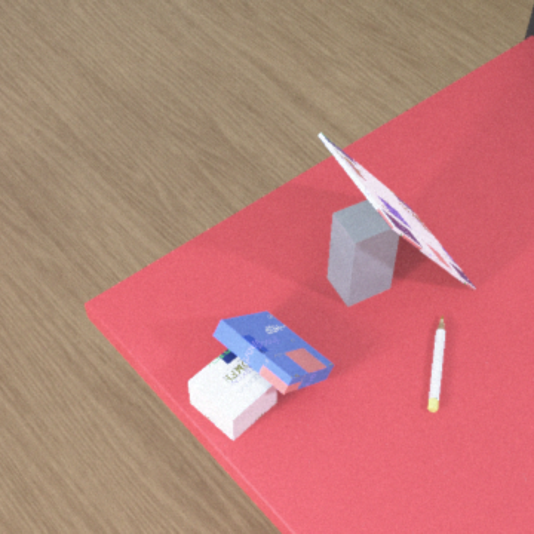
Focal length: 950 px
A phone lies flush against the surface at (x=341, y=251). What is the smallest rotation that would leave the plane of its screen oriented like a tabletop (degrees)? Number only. 90
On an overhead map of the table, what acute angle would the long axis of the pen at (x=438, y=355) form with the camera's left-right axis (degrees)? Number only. 79
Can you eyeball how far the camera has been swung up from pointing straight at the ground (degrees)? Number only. 38
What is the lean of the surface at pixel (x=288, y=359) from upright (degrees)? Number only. 53
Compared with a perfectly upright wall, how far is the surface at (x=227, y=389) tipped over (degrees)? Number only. 90
